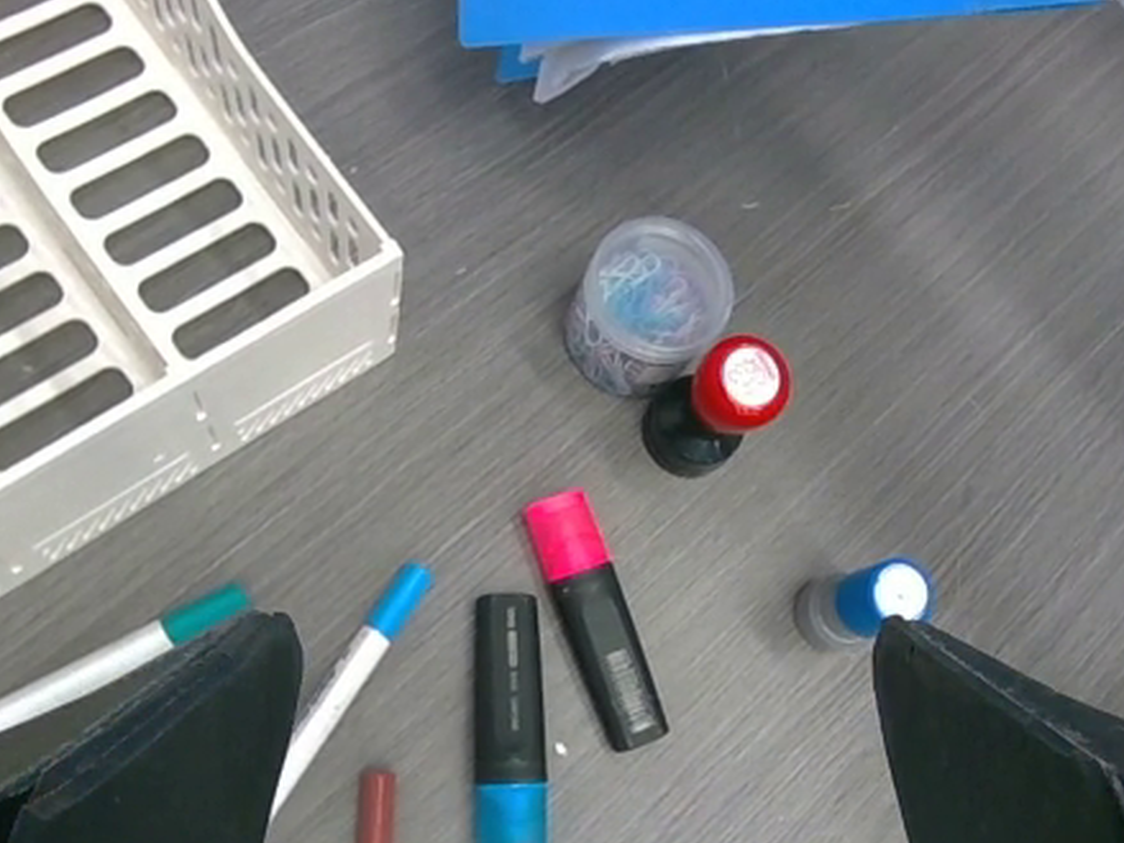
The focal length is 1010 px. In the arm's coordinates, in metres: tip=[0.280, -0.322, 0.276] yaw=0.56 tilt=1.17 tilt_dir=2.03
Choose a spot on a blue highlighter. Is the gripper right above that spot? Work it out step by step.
Blue highlighter: pixel (510, 736)
Where the gripper would land: (441, 737)
Gap right in the image ≈ 0.025 m
Gap up in the image ≈ 0.000 m
Image right, in the arm's axes = (cos(yaw), sin(yaw)) = (cos(0.56), sin(0.56)) = (0.847, 0.531)
Image up, in the arm's axes = (-sin(yaw), cos(yaw)) = (-0.531, 0.847)
Move = gap right × image right + gap up × image up = 0.025 × (0.847, 0.531) + 0.000 × (-0.531, 0.847) = (0.021, 0.013) m
Goal = tip + move = (0.280, -0.322) + (0.021, 0.013) = (0.301, -0.309) m
Distance to move = √(0.021² + 0.013²) = 0.025 m
Lined up (within 0.02 m)? 0.025 ≥ 0.02, so no
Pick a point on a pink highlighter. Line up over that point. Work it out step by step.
Pink highlighter: pixel (567, 539)
Where the gripper would land: (441, 737)
Gap right in the image ≈ 0.045 m
Gap up in the image ≈ 0.077 m
Image right, in the arm's axes = (cos(yaw), sin(yaw)) = (cos(0.56), sin(0.56)) = (0.847, 0.531)
Image up, in the arm's axes = (-sin(yaw), cos(yaw)) = (-0.531, 0.847)
Move = gap right × image right + gap up × image up = 0.045 × (0.847, 0.531) + 0.077 × (-0.531, 0.847) = (-0.003, 0.089) m
Goal = tip + move = (0.280, -0.322) + (-0.003, 0.089) = (0.277, -0.233) m
Distance to move = √((-0.003)² + 0.089²) = 0.089 m
Lined up to begin with (within 0.02 m)? 0.089 ≥ 0.02, so no
